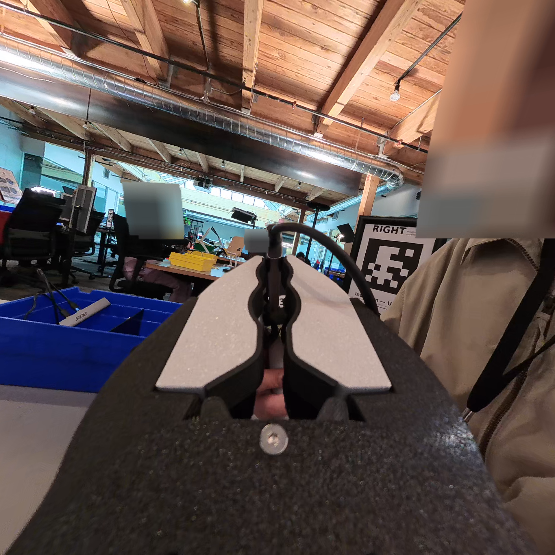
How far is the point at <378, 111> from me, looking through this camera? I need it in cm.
356.5 cm from the camera.

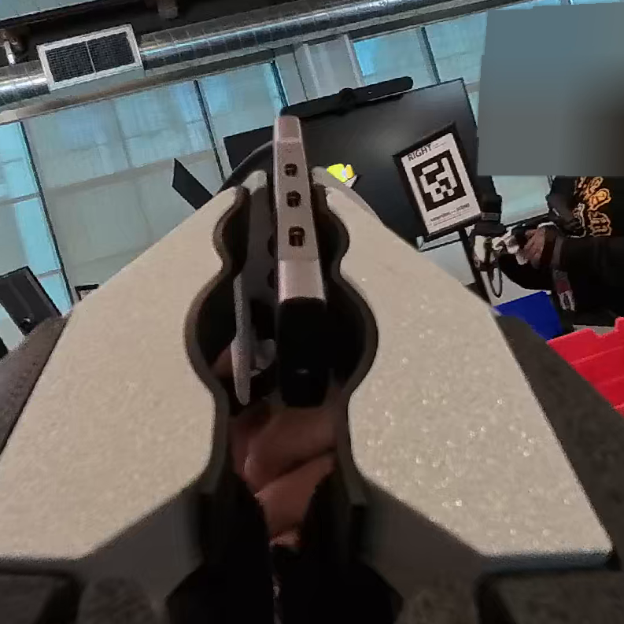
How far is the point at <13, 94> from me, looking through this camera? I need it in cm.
436.8 cm from the camera.

